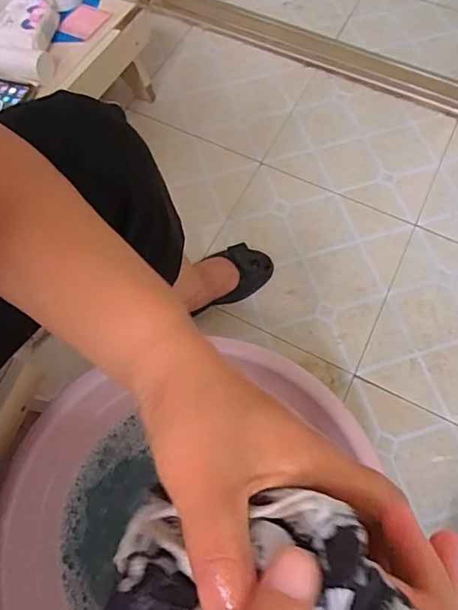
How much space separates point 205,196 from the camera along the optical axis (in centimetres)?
88.2

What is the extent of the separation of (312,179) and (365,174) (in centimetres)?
10.1

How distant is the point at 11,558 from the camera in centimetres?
63.9

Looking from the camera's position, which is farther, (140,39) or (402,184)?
(402,184)

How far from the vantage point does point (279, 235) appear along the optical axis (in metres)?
0.85

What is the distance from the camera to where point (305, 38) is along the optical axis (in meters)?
1.00

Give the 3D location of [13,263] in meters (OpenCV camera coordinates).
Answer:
(-0.112, -0.022, 0.248)

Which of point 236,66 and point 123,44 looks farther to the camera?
point 236,66

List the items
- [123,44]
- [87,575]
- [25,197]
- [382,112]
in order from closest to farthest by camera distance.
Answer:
[25,197] < [87,575] < [123,44] < [382,112]

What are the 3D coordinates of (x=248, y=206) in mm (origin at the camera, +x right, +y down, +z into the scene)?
(36, -180, 877)

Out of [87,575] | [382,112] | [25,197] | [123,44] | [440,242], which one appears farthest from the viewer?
[382,112]

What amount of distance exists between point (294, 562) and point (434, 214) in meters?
0.83

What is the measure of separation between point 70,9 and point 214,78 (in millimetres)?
308

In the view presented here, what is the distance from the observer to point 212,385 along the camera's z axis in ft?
0.71

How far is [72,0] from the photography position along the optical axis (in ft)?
2.48

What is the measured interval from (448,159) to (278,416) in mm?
870

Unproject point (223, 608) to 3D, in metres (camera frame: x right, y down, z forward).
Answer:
(-0.002, 0.099, 0.167)

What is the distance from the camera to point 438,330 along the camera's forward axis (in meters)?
0.80

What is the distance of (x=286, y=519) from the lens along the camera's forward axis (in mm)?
188

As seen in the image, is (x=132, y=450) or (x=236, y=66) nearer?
(x=132, y=450)

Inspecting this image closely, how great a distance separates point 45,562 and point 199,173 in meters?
0.65

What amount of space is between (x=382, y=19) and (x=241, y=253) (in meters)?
0.68

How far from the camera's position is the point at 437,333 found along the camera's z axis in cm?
79.7
